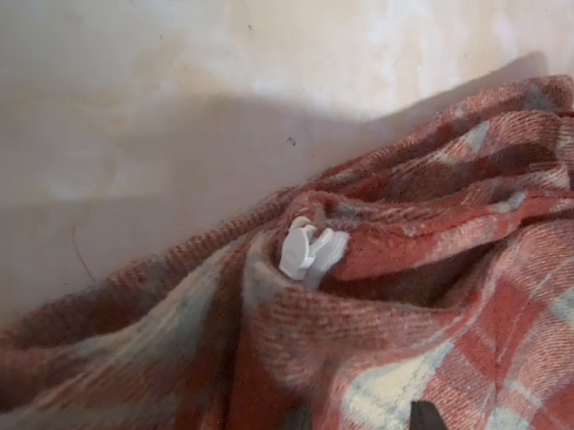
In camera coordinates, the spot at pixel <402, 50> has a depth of 151 mm.
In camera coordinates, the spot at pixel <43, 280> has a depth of 109 mm.
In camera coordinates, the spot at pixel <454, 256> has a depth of 133 mm.
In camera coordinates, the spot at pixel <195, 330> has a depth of 101 mm.
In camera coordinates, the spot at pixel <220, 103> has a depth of 122 mm.
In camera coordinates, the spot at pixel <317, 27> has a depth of 133 mm.
